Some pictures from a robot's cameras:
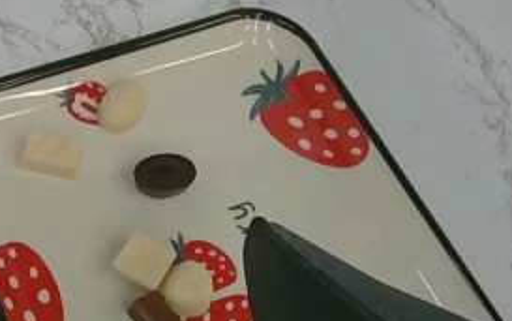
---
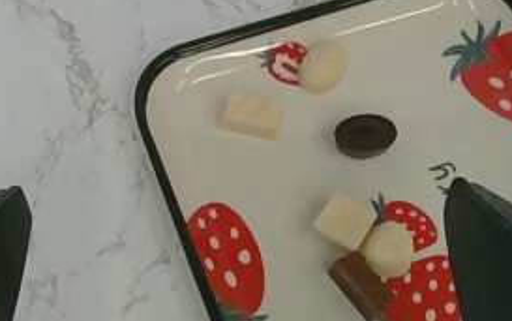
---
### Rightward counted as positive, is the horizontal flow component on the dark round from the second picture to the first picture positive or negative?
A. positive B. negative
B

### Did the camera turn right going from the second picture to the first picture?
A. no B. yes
B

